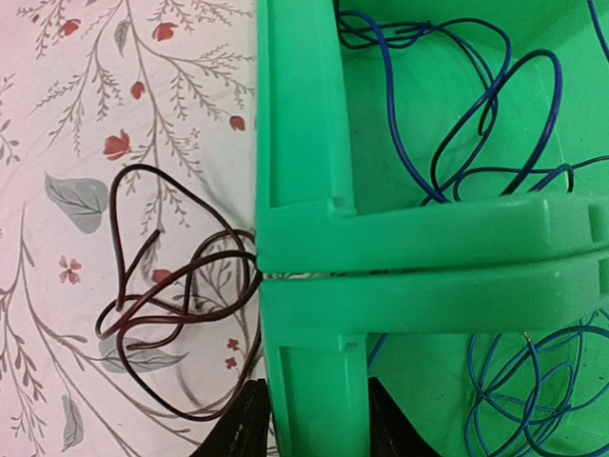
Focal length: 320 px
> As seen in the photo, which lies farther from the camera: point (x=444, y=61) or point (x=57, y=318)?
point (x=444, y=61)
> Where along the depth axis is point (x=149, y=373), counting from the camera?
Around 10 centimeters.
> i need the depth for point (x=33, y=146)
It's 10 centimeters away.
